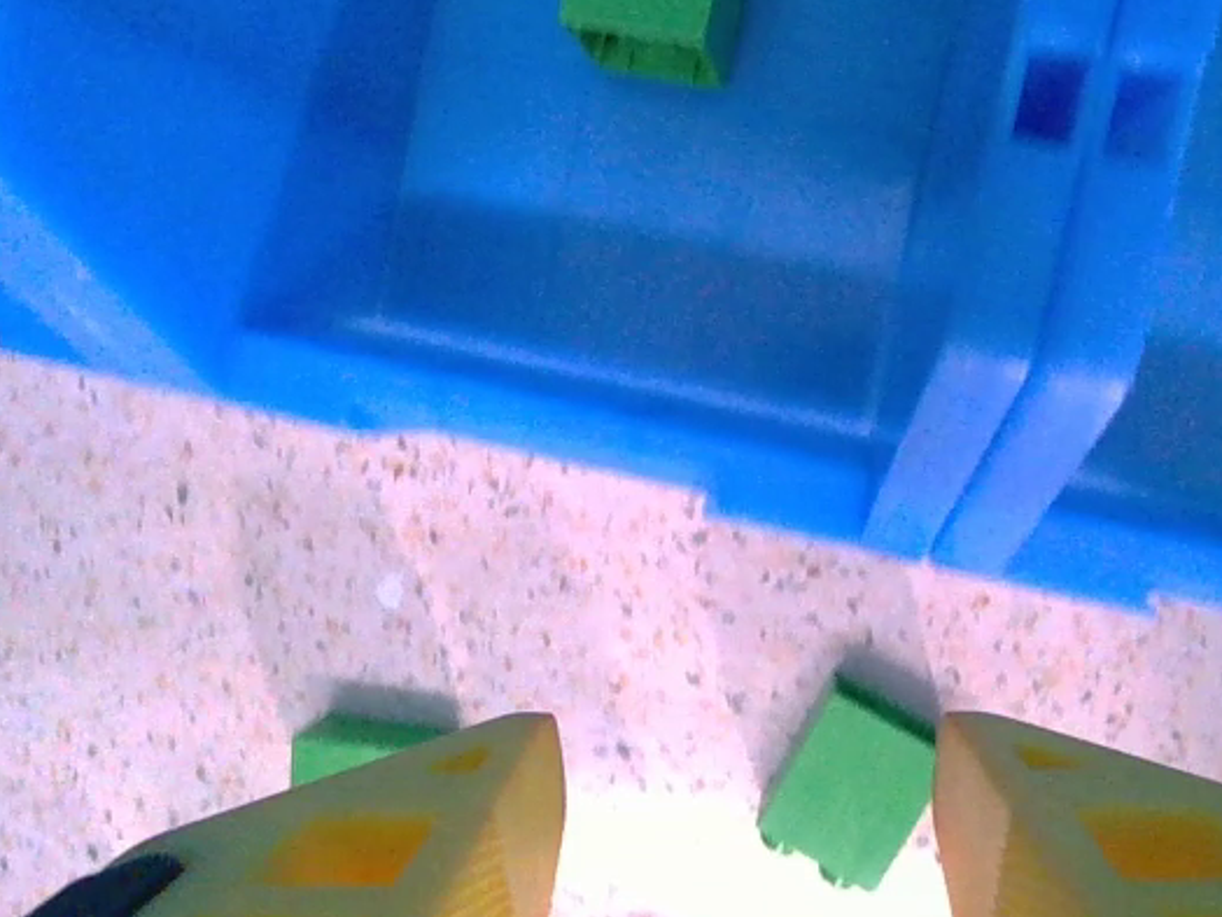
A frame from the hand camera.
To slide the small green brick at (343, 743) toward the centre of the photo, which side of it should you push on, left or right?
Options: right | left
left

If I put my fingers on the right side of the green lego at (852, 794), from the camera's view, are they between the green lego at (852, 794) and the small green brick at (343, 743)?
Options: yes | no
no

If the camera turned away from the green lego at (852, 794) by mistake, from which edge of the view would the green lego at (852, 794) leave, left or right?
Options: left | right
right

